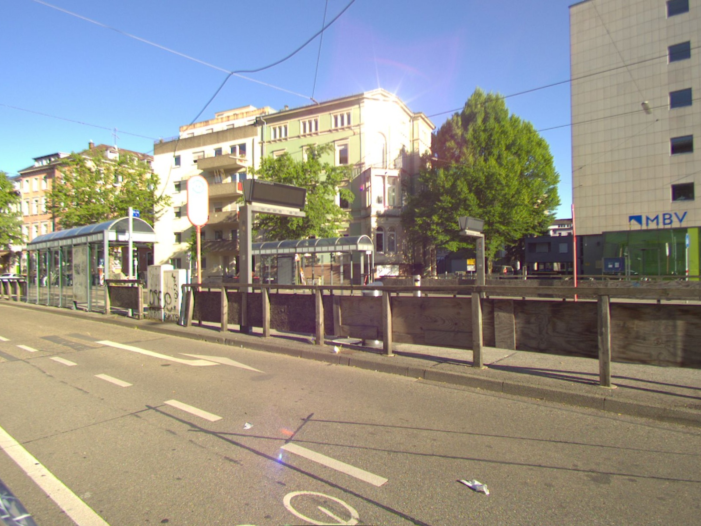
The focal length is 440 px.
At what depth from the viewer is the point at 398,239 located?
37.2 m

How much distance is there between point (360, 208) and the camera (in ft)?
124

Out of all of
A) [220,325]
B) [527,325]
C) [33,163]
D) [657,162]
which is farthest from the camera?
[33,163]

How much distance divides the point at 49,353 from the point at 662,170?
38.8 metres

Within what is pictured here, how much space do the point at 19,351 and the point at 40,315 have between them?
8455 mm

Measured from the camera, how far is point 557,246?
68399 millimetres

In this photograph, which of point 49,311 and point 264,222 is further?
point 264,222

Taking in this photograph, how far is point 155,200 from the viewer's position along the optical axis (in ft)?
151

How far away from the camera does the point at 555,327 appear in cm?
524

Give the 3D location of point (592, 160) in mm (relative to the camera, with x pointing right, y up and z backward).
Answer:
(19297, 7955, -35766)

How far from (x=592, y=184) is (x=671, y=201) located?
5333 millimetres

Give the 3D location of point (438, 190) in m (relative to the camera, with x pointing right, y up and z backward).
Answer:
(6.48, 5.18, -32.58)

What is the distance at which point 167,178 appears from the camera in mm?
47987

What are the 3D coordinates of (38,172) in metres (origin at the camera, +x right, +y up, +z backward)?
(-43.23, 12.13, -58.72)

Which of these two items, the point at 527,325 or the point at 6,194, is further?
the point at 6,194

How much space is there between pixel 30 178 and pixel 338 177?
51.5 metres

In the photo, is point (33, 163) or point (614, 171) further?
point (33, 163)

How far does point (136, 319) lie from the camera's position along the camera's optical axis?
12.1 metres

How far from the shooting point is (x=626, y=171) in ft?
113

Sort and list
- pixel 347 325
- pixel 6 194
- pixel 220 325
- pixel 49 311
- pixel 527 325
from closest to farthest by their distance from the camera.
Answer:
pixel 527 325, pixel 347 325, pixel 220 325, pixel 49 311, pixel 6 194

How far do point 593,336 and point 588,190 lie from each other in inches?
1404

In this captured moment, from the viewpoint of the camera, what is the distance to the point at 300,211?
1024 cm

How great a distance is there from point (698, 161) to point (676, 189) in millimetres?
4820
